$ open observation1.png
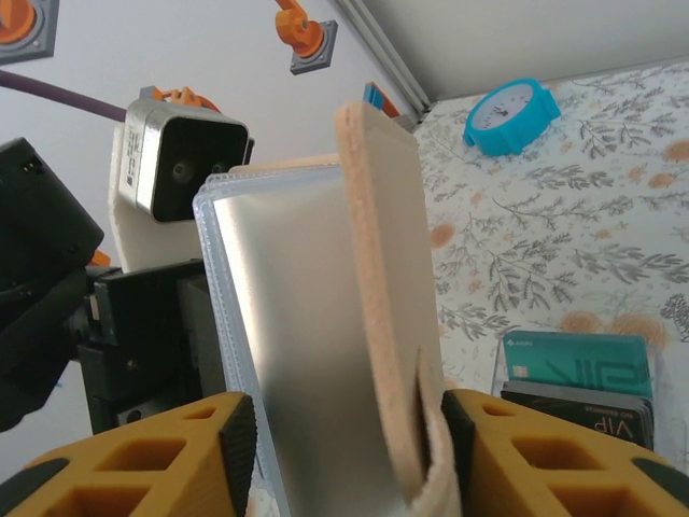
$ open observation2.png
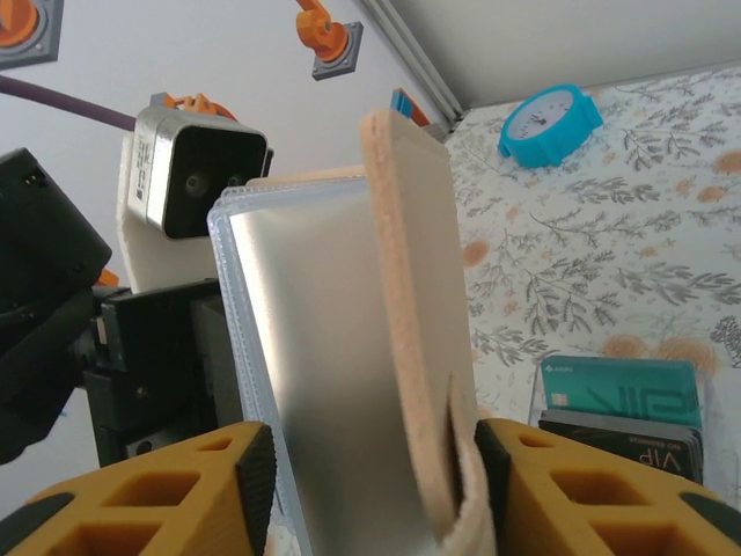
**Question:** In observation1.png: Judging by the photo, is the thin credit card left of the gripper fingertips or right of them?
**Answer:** right

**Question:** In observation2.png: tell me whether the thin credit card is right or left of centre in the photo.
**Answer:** right

